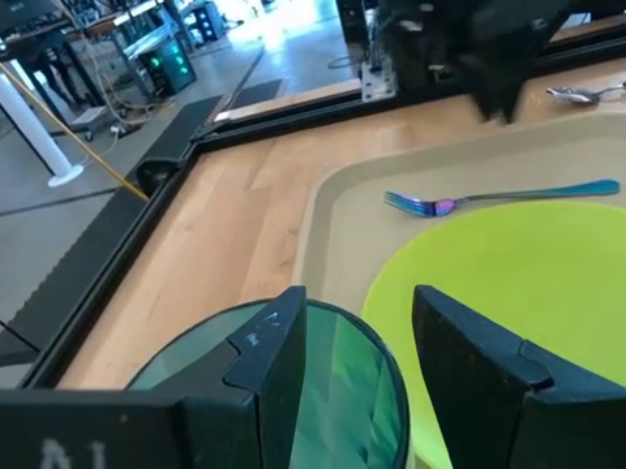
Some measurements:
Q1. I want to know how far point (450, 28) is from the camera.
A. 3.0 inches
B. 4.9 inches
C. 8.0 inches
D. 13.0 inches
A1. D

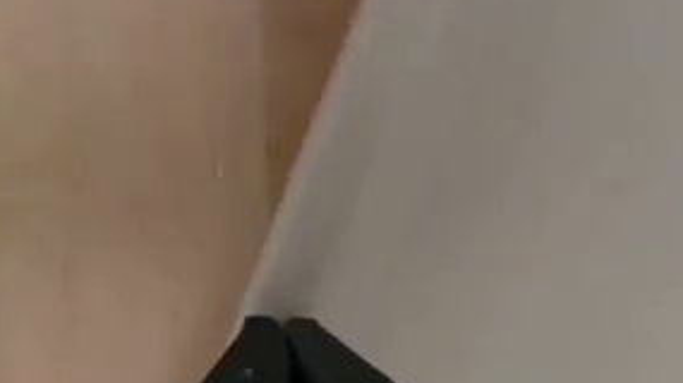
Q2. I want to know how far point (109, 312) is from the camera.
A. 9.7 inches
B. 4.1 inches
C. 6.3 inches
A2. B

